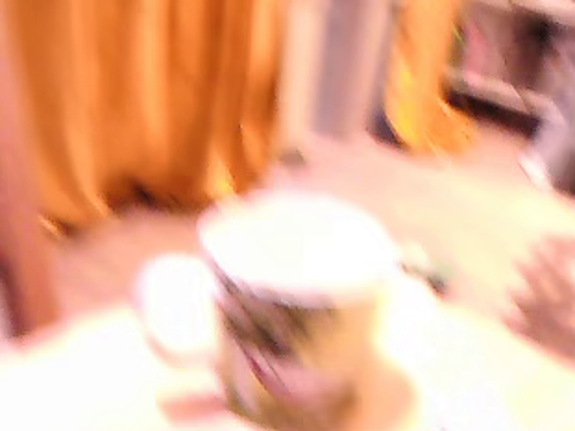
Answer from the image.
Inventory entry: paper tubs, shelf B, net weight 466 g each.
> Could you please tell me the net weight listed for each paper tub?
466 g each
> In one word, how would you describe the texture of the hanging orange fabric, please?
Pleated
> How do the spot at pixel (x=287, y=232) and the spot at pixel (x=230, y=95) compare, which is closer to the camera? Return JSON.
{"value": "spot at pixel (x=287, y=232)"}
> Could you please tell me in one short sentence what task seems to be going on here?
The camera seems to be moving near a tub-like container, but the exact task is unclear.
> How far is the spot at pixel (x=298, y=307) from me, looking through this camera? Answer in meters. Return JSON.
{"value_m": 0.33}
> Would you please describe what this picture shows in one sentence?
A blurry, overexposed view shows a round container with a pale top and a dark-patterned side on a bright surface, with orange drapes and a shelf-like structure behind.
